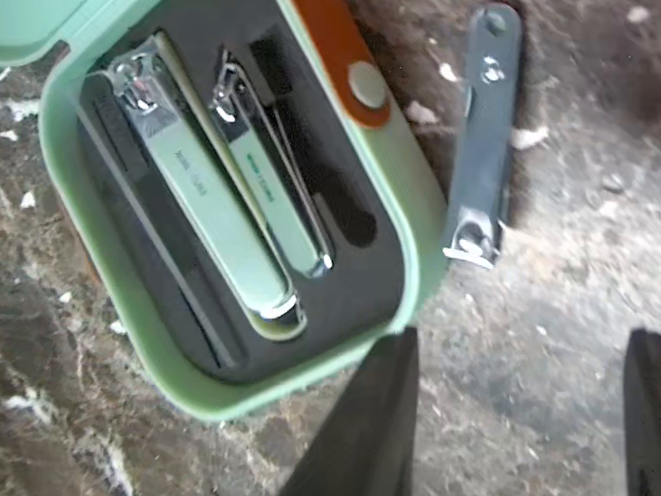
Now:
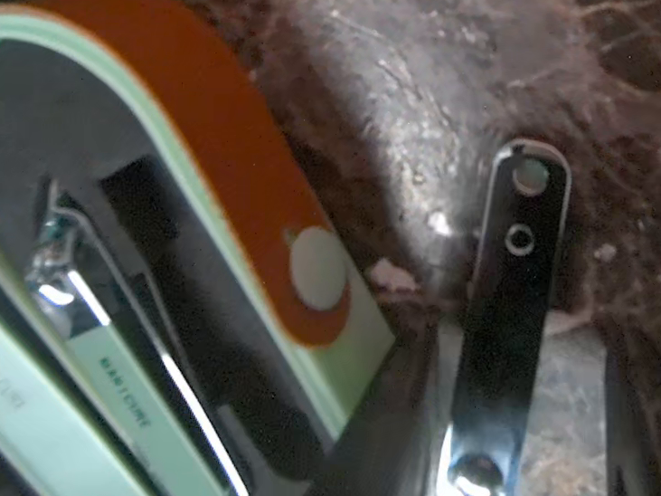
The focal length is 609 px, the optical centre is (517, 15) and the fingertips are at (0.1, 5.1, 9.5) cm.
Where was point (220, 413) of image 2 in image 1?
[315, 198]
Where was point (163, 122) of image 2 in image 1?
out of view
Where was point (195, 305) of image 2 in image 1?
[303, 138]
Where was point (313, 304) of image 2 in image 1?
[366, 103]
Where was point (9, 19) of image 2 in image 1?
out of view
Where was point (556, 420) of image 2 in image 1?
[532, 219]
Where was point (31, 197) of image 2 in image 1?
[213, 59]
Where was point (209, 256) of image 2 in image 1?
[310, 94]
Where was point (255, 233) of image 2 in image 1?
[333, 63]
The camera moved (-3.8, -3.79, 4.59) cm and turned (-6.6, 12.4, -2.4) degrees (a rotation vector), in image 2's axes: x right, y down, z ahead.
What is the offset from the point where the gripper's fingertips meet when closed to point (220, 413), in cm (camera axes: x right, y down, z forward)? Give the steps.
In image 1: (315, 198)
Lens distortion: small
Corrected for the turn = (315, 198) rotated by (6.6, -12.4, 2.4) degrees = (156, 126)
Disparity in y = 126 - 413 = -287 px
Pixels from centre = 126 - 15 = 111 px
Depth = (focal length * move down - pixels from centre * move ahead) / disparity = (609 * (-3.79) - 111 * 4.59) / (-287) = (-2308.11 - 509.49) / (-287) = -2817.6 / (-287) = 9.8 cm
Right of the camera ~ -4.8 cm
Down from the camera ~ 6.0 cm
Offset = (right, down, depth) - fingertips = (-4.8, 6.0, 9.8) - (0.1, 5.1, 9.5) = (-4.9, 0.9, 0.3) cm
Would the fingertips close on that exact spot? maybe
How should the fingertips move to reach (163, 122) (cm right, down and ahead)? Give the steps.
In image 1: out of view, so can't triangulate
Estimated depth ~ 8.1 cm
Right of the camera = (x - centre x) * depth / focal length = (163 - 517) * 8.1 / 609 = -4.7 cm
Down from the camera = (y - centre y) * depth / focal length = (122 - 15) * 8.1 / 609 = 1.4 cm
Offset = (right, down, depth) - fingertips = (-4.7, 1.4, 8.1) - (0.1, 5.1, 9.5) = (-4.8, -3.7, -1.4) cm
Would the fingertips close on that exact spot? no
